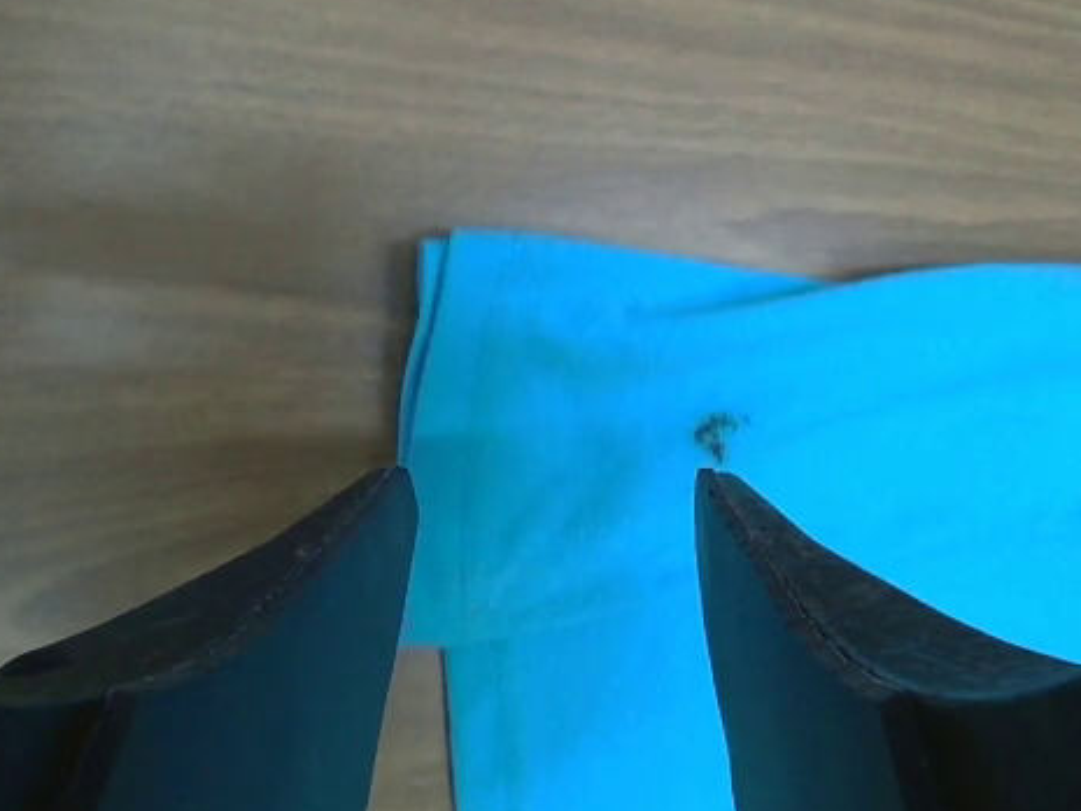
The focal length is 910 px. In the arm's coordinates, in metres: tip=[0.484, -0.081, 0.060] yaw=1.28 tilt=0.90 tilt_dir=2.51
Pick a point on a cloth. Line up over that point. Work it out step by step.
Cloth: pixel (1077, 455)
Spot straight below the gripper: (485, 458)
Gap right in the image ~ 0.171 m
Gap up in the image ~ -0.010 m
Image right, in the arm's axes = (cos(yaw), sin(yaw)) = (cos(1.28), sin(1.28)) = (0.287, 0.958)
Image up, in the arm's axes = (-sin(yaw), cos(yaw)) = (-0.958, 0.287)
Move = gap right * image right + gap up * image up = 0.171 * (0.287, 0.958) + (-0.010) * (-0.958, 0.287) = (0.059, 0.161) m
Target = tip + move = (0.484, -0.081) + (0.059, 0.161) = (0.543, 0.080) m
Length of the move = sqrt(0.059**2 + 0.161**2) = 0.171 m
Lined up already (within 0.02 m)? 0.171 >= 0.02, so no
